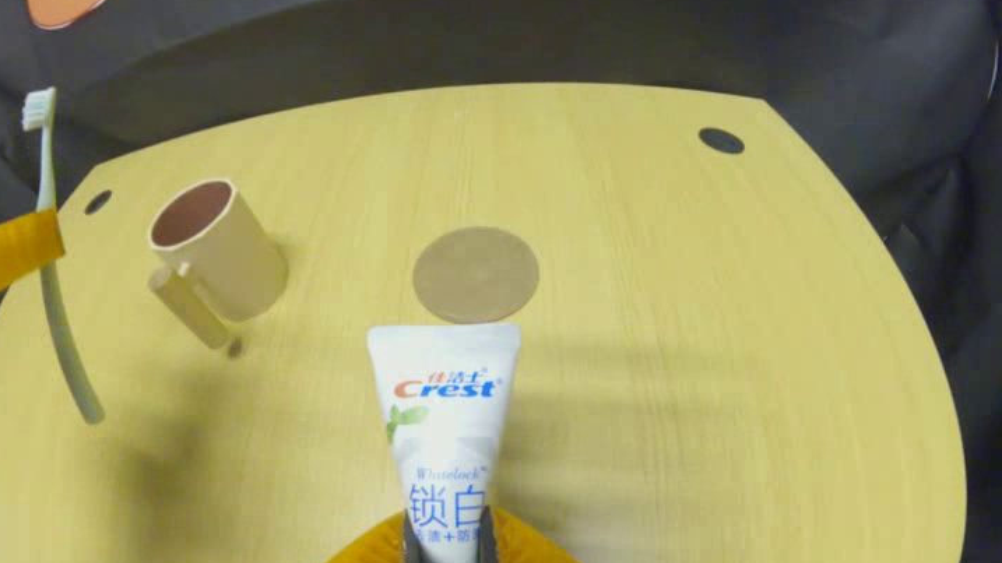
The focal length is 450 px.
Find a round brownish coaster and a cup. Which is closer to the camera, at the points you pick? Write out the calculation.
Round brownish coaster: at (475, 277), depth ≈ 30.3 cm
Cup: at (214, 246), depth ≈ 25.0 cm
Compare the depths: 25.0 < 30.3
Closer to the camera: cup
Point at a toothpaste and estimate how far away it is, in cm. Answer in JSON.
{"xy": [445, 365], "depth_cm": 13.9}
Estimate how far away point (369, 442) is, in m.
0.245
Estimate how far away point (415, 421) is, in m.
0.131
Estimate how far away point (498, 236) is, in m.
0.323
